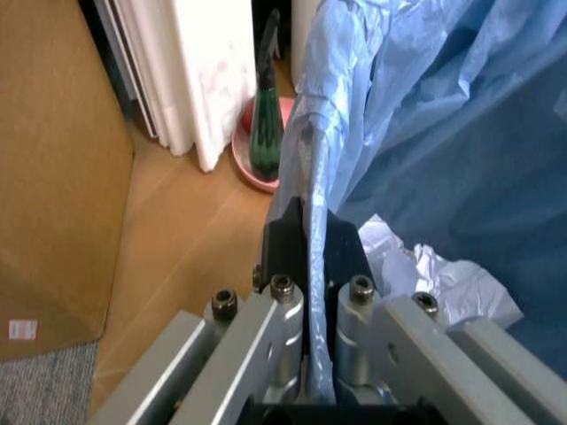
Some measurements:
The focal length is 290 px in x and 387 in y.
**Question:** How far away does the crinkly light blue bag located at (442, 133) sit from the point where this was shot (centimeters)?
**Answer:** 20.2 cm

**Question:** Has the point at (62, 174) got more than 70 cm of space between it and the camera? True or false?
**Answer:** false

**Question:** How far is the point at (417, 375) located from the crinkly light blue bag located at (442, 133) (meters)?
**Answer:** 0.172 m

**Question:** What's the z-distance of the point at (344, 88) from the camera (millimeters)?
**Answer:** 111 mm

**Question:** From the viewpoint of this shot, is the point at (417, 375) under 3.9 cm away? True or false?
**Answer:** false

